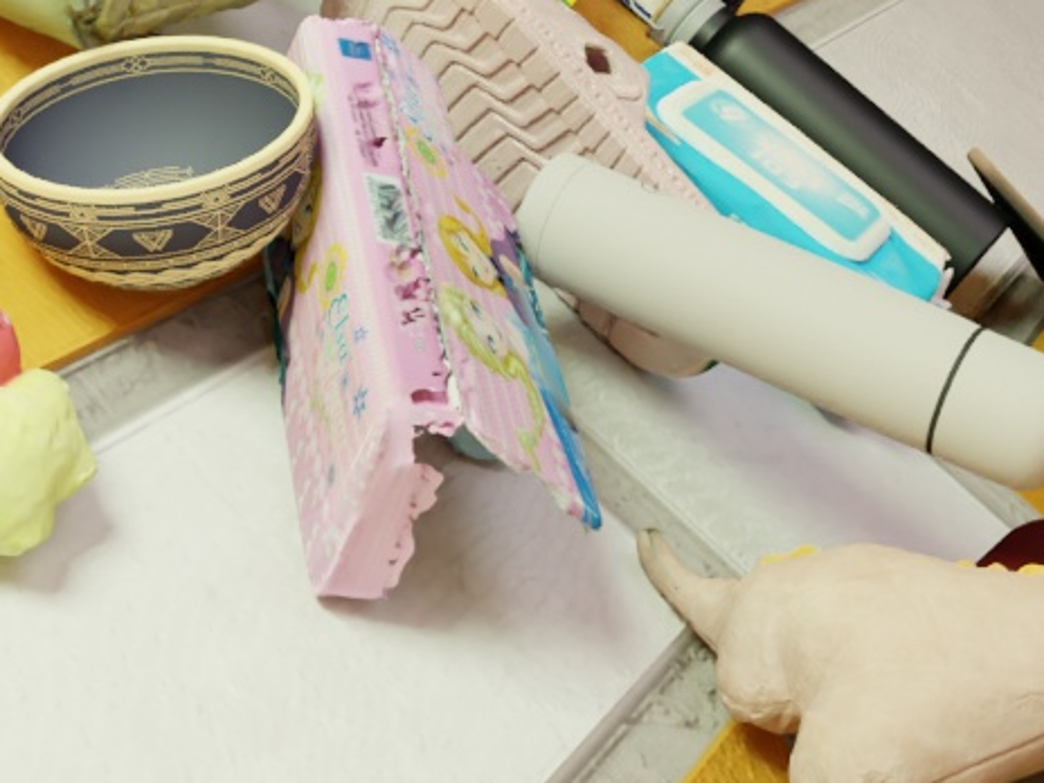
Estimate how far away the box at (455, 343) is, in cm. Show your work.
Endpoints: (309, 18), (371, 599)
True size: about 20.9 cm
Size in pixels = sqrt((371 - 309)^2 + (599 - 18)^2) = 584 px
Focal length: about 2060 px
Distance from the camera = focal length * true size / size in pixels = 2060 * 20.9 / 584 = 73.7 cm
